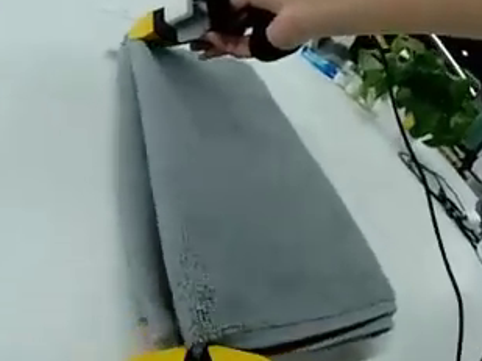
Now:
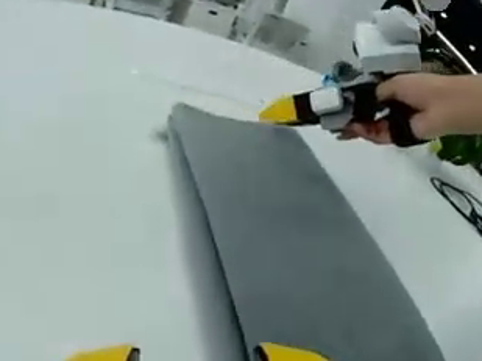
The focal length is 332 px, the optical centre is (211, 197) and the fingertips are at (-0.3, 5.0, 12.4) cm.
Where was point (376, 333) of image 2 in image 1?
[320, 262]
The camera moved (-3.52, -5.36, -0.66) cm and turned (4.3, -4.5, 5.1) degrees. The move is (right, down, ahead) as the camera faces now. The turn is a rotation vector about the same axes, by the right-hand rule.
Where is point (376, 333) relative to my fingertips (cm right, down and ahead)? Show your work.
Same point in image 1: (320, 262)
Lens distortion: too large to triangulate
Depth ≈ 19.7 cm
Right of the camera ≈ 11.6 cm
Down from the camera ≈ 9.5 cm
Offset = (right, down, depth) - fingertips = (11.6, 9.5, 19.7) - (-0.3, 5.0, 12.4) = (11.9, 4.5, 7.3) cm
If I closed now, would that point be between the fingertips? no
